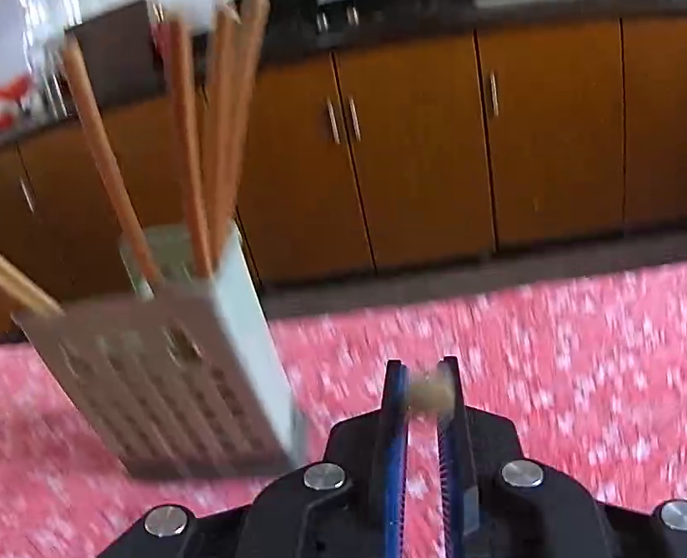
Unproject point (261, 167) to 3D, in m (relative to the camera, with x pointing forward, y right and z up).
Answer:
(1.417, -0.236, 0.309)

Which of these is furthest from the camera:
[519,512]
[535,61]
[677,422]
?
[535,61]

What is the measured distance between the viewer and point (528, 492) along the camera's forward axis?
71mm

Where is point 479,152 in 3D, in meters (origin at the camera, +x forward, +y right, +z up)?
(1.335, 0.366, 0.344)

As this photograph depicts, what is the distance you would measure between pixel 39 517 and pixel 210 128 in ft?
0.97

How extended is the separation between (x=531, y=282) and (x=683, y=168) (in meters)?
0.60

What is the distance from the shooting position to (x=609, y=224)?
141.2 cm

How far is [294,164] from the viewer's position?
4.607 feet

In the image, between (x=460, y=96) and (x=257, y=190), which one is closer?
(x=460, y=96)

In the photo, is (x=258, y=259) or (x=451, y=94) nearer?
(x=451, y=94)

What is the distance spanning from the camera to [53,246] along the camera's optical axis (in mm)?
1638

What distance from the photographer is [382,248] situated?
1524 mm

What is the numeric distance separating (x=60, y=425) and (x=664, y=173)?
1.57m

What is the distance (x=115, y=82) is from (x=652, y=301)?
1835 millimetres

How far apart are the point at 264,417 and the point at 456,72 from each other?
3.867 feet

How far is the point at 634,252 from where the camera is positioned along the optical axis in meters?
1.40

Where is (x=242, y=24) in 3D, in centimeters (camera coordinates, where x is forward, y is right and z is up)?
(15.8, -3.7, 8.5)

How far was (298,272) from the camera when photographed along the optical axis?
1.60m

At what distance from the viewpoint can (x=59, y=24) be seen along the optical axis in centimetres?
175.8

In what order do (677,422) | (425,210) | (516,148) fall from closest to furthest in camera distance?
(677,422) < (516,148) < (425,210)

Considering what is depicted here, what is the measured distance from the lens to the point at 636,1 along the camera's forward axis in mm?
1085

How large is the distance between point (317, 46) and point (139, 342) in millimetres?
1171
